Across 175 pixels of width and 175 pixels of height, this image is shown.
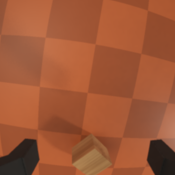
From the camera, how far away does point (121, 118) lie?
0.142 metres

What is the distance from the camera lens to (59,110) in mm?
135

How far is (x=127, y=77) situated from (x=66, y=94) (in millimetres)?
57

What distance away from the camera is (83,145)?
13.2cm

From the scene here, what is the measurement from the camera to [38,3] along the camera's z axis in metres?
0.112

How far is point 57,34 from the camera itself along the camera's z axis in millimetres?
120

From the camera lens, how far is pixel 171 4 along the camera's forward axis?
12.0 centimetres

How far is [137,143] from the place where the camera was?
15.1cm

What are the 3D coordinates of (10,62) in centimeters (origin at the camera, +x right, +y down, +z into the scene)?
(-6.9, -2.3, 12.1)

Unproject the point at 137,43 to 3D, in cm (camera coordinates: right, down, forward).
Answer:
(4.4, -4.0, 12.7)

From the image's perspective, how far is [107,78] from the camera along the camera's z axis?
13.2 cm
